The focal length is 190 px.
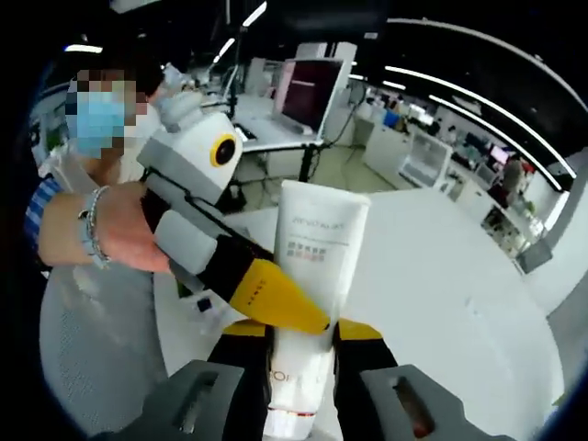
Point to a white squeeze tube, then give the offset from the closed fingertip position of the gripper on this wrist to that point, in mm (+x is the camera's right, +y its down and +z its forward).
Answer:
[313, 262], offset (-7, -40, -36)

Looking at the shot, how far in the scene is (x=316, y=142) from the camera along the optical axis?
47.8cm

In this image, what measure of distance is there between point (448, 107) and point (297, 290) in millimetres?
6062

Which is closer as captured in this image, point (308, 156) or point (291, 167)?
point (308, 156)

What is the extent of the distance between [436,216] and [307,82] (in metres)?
0.642

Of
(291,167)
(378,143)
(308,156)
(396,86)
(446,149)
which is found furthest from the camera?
(396,86)

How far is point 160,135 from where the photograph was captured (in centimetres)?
9.3

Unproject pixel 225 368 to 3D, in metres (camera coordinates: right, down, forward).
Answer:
(-0.028, 0.050, 0.052)

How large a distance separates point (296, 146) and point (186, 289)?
408mm

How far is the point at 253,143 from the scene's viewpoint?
0.410 metres

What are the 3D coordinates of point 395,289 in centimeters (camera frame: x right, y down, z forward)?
(17.6, 11.8, 33.8)

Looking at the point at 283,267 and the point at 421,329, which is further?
the point at 421,329

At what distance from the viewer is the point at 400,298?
32.4 cm

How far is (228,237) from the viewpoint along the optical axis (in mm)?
89

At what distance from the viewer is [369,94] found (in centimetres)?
376.7

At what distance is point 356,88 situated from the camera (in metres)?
3.538

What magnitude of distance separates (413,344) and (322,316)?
292 millimetres

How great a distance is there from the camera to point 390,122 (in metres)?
2.359
